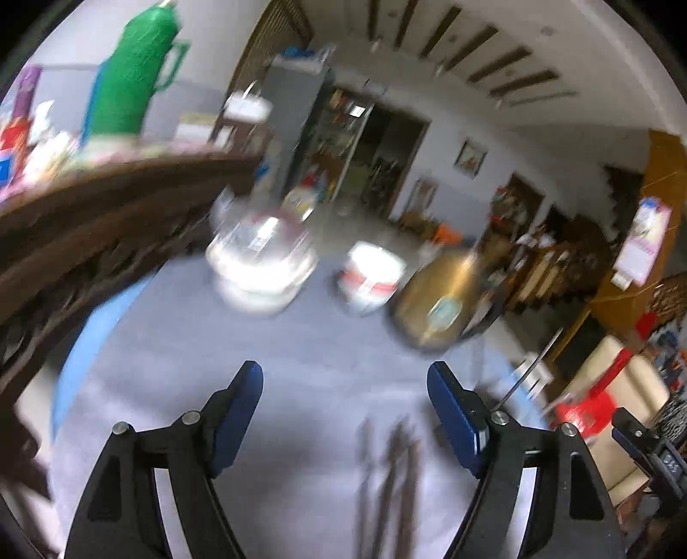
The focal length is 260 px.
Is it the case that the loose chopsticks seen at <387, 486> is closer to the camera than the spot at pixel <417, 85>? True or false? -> true
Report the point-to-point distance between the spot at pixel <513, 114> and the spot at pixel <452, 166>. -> around 1.51 metres
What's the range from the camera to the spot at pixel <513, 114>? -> around 2.71 metres
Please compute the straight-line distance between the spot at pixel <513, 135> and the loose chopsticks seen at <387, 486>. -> around 5.32 metres
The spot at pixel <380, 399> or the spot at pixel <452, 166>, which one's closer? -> the spot at pixel <380, 399>
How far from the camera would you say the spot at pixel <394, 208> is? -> around 4.35 metres
